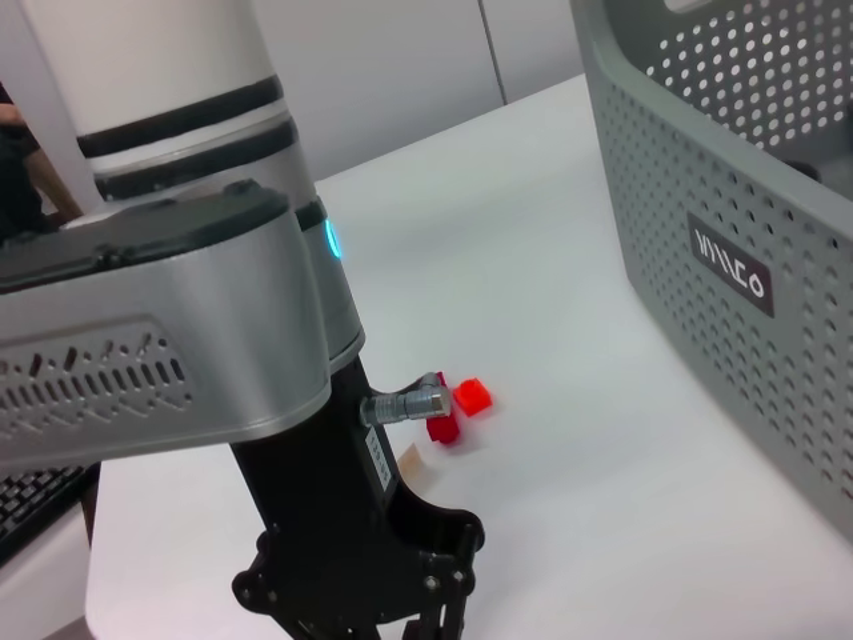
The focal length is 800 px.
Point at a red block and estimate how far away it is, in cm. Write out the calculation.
Pixel: (472, 396)
Endpoints: (464, 382), (480, 411)
Size in the image = √((480 - 464)² + (411 - 382)²) = 33 px
Actual size ≈ 1.8 cm
Distance = focal length · actual size / size in the image = 800 · 1.8 / 33 = 43.6 cm
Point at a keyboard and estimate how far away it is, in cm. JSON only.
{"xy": [33, 496], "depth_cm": 80.2}
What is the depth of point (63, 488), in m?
0.800
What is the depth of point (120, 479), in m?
0.479
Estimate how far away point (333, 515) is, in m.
0.244
